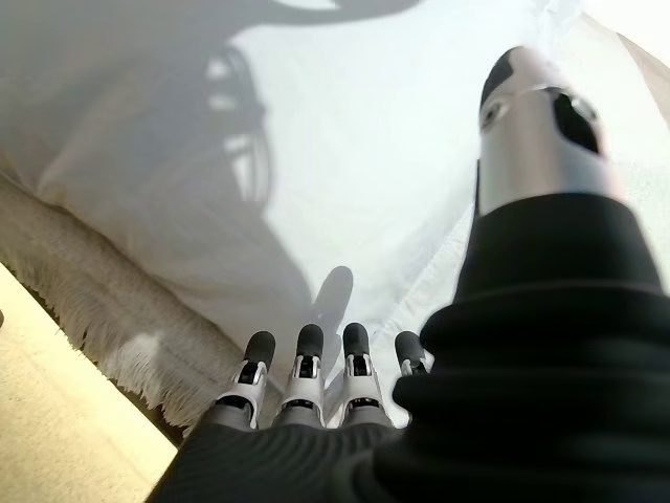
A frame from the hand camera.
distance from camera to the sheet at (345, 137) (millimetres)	208
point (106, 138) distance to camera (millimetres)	195
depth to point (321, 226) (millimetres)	195
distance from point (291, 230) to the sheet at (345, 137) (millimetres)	71
